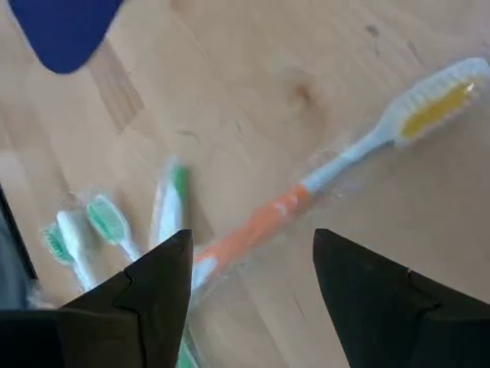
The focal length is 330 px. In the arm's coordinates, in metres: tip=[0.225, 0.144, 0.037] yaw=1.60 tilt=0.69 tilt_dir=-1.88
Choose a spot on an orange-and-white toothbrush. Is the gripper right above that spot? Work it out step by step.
Orange-and-white toothbrush: at (331, 175)
Where the gripper would land: (293, 222)
Offset right in the image ~ 0.015 m
Offset up in the image ~ 0.021 m
Image right, in the arm's axes = (cos(yaw), sin(yaw)) = (cos(1.60), sin(1.60)) = (-0.029, 1.000)
Image up, in the arm's axes = (-sin(yaw), cos(yaw)) = (-1.000, -0.029)
Move = offset right * image right + offset up * image up = 0.015 * (-0.029, 1.000) + 0.021 * (-1.000, -0.029) = (-0.021, 0.014) m
New position = tip + move = (0.225, 0.144) + (-0.021, 0.014) = (0.204, 0.158) m
Length of the move = sqrt((-0.021)**2 + 0.014**2) = 0.025 m
Lined up (within 0.02 m)? 0.025 >= 0.02, so no
